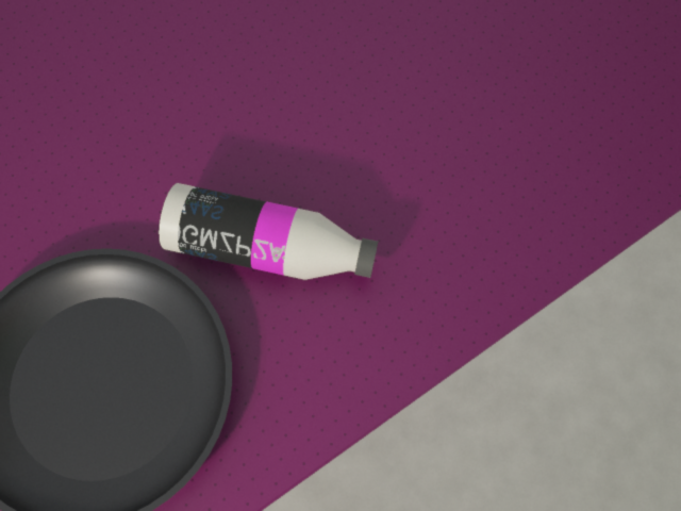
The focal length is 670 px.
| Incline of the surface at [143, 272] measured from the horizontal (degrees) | 41 |
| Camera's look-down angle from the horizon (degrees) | 72 |
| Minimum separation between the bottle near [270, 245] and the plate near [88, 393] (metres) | 0.01 |
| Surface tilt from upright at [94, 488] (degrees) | 63 |
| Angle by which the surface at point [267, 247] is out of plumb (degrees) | 54 |
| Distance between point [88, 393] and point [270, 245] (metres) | 0.19 |
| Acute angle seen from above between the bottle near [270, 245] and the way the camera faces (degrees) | 80 |
